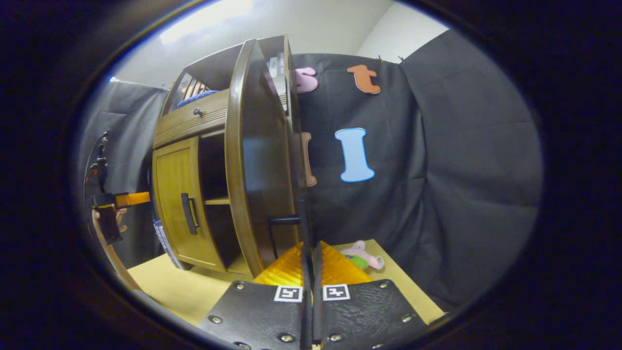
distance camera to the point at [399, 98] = 71.4 cm
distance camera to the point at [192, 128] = 34.9 cm
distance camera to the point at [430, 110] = 61.2 cm
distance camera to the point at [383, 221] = 75.9 cm
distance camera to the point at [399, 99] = 71.3 cm
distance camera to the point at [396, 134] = 72.7 cm
